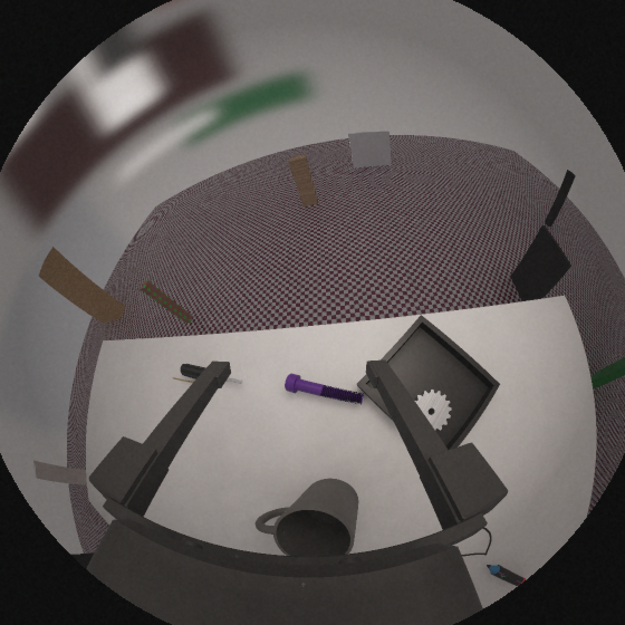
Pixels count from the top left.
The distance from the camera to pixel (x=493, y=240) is 52.3 inches.
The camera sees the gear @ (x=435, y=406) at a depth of 8.1 inches.
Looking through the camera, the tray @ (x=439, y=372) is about 9.3 inches away.
